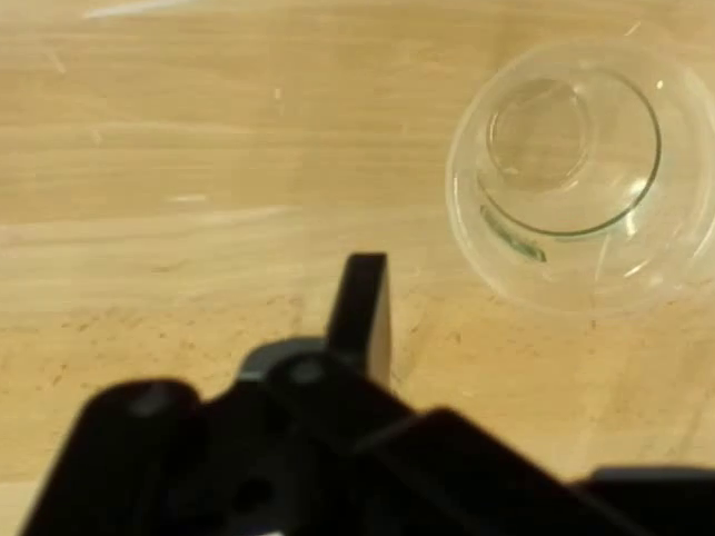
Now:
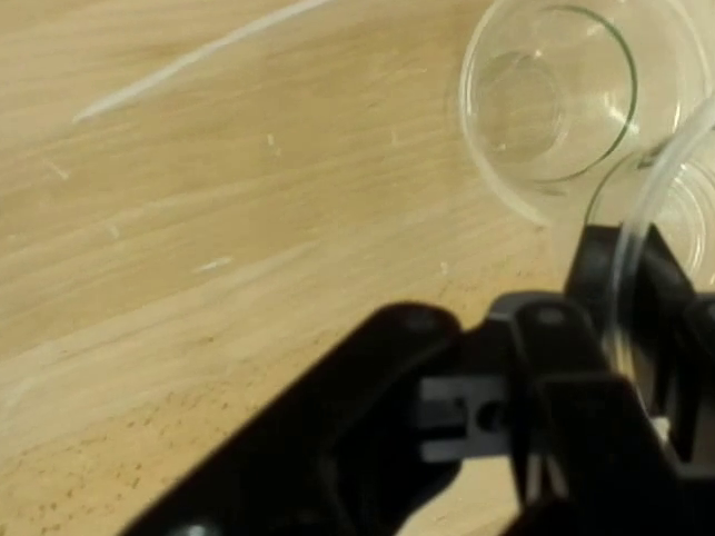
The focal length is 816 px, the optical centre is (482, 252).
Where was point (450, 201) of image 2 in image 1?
[440, 210]
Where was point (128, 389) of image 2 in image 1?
[71, 293]
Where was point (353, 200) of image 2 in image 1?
[342, 179]
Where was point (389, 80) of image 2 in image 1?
[416, 70]
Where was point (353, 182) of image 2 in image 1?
[348, 162]
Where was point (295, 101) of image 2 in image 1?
[313, 63]
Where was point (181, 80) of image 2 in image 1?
[204, 7]
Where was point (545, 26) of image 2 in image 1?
[594, 62]
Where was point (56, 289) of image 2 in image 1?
[25, 177]
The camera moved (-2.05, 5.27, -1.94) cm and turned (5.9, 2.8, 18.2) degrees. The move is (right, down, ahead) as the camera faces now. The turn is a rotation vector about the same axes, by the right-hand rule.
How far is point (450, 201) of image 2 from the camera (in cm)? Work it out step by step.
Match in image 1: (440, 210)
Lens distortion: small
Without the rotation = (440, 210) rotated by (-5.9, -2.8, -18.2) degrees = (403, 314)
Parallax in y = 314 - 201 = 113 px
Pixels from centre = 314 - 252 = 62 px
Depth = (focal length * move down - pixels from centre * move ahead) / parallax = (816 * 5.27 - 62 * (-1.94)) / 113 = (4300.32 - (-120.28)) / 113 = 4420.6 / 113 = 39.1 cm
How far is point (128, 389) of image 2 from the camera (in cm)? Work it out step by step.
Match in image 1: (71, 293)
Lens distortion: small
Without the rotation = (71, 293) rotated by (-5.9, -2.8, -18.2) degrees = (61, 518)
Parallax in y = 518 - 389 = 129 px
Pixels from centre = 518 - 252 = 266 px
Depth = (focal length * move down - pixels from centre * move ahead) / parallax = (816 * 5.27 - 266 * (-1.94)) / 129 = (4300.32 - (-516.04)) / 129 = 4816.36 / 129 = 37.3 cm
